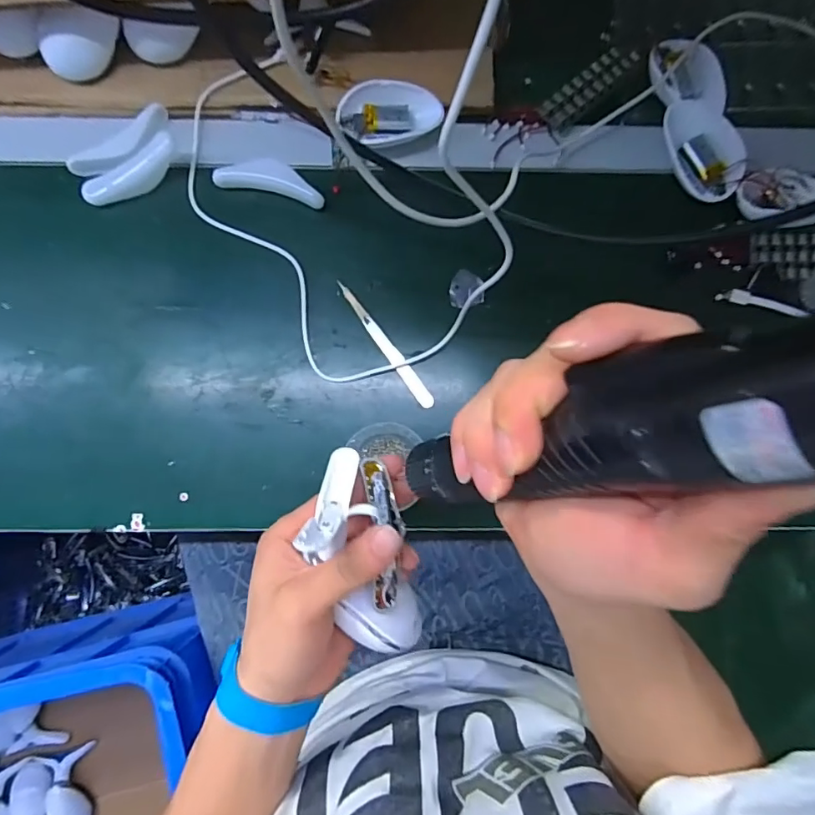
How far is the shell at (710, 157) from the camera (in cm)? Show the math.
Opposite edges: (704, 102), (705, 203)
Physical size across the view: about 8.3 cm
Apparent size = sqrt((705 - 704)^2 + (203 - 102)^2) = 101 px
Focal length: about 520 px
Depth = focal length * physical size / apparent size = 520 * 8.3 / 101 = 42.7 cm
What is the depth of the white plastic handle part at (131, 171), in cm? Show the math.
Opposite edges: (84, 200), (173, 140)
Physical size across the view: about 8.8 cm
Apparent size = sqrt((173 - 84)^2 + (200 - 140)^2) = 107 px
Depth = focal length * physical size / apparent size = 520 * 8.8 / 107 = 42.8 cm
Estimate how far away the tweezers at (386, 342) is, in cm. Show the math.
Opposite edges: (339, 281), (431, 408)
Physical size across the view: about 12.8 cm
Apparent size = sqrt((431 - 339)^2 + (408 - 281)^2) = 157 px
Depth = focal length * physical size / apparent size = 520 * 12.8 / 157 = 42.4 cm
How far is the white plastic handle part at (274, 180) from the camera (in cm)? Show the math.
Opposite edges: (212, 173), (324, 199)
Physical size across the view: about 9.4 cm
Apparent size = sqrt((324 - 212)^2 + (199 - 173)^2) = 115 px
Depth = focal length * physical size / apparent size = 520 * 9.4 / 115 = 42.5 cm
